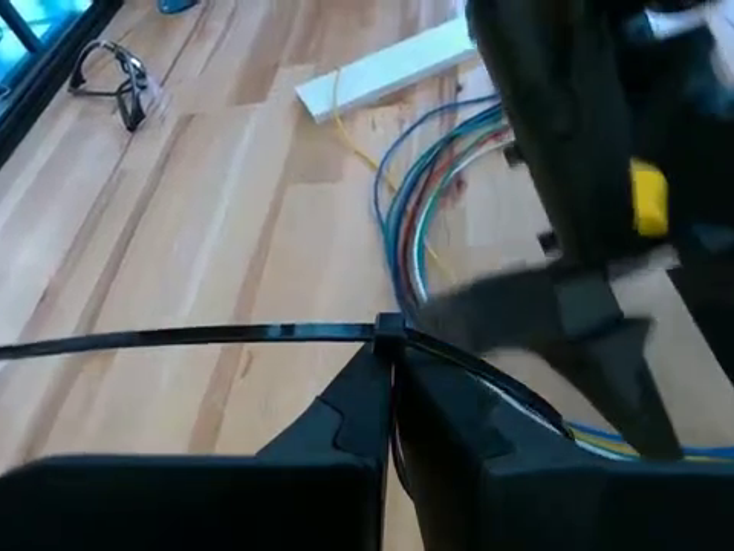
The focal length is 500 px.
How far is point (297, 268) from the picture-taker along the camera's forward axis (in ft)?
1.009

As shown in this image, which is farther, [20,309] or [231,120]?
[231,120]

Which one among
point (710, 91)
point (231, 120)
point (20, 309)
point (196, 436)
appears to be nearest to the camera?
point (710, 91)

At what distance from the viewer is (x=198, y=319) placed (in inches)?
11.78

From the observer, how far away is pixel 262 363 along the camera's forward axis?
0.897 ft

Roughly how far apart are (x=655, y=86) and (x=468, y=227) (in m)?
0.145

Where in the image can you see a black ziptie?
(147, 340)

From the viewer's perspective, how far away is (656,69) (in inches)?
6.41

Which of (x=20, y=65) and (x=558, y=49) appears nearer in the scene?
(x=558, y=49)

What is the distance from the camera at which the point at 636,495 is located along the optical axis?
0.116 ft

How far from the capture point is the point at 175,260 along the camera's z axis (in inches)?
13.02

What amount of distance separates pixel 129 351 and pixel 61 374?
0.151 feet

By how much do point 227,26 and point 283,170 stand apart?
25.2cm

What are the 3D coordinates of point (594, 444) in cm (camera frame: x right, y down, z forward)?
(9.8, 7.3, 21.9)

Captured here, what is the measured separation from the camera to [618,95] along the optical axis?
0.158 m

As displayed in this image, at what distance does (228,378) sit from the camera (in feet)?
0.891

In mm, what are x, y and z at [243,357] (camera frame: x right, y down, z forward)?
(-70, 47, 278)

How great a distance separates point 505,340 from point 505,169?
0.652 feet
